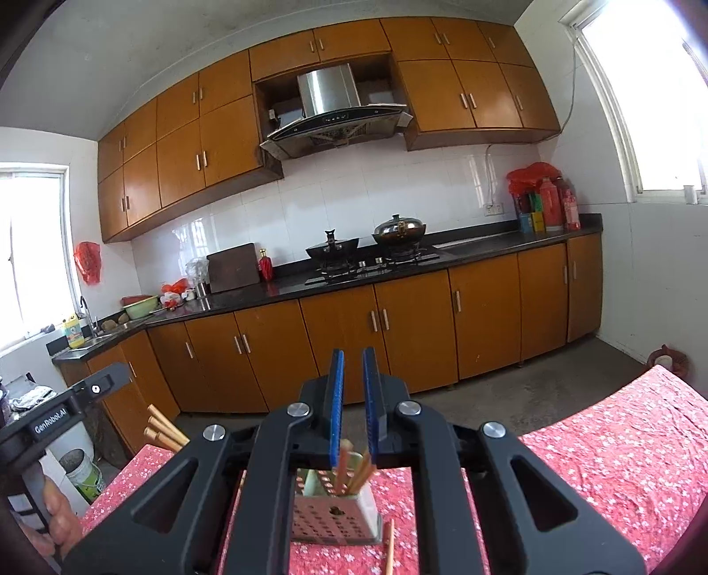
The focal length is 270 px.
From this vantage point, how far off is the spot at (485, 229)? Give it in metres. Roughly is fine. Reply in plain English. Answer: The depth is 1.8 meters.
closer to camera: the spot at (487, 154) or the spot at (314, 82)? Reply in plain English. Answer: Going with the spot at (314, 82).
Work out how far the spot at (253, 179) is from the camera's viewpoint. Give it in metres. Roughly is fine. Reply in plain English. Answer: The camera is 1.6 meters from the spot at (253, 179).
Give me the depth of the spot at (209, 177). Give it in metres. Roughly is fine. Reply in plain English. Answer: 1.4 meters or so.
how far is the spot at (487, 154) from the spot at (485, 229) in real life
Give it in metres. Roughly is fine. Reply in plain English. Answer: Somewhere around 0.6 meters.
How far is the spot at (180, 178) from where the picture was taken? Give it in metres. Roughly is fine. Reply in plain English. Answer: 1.4 meters.
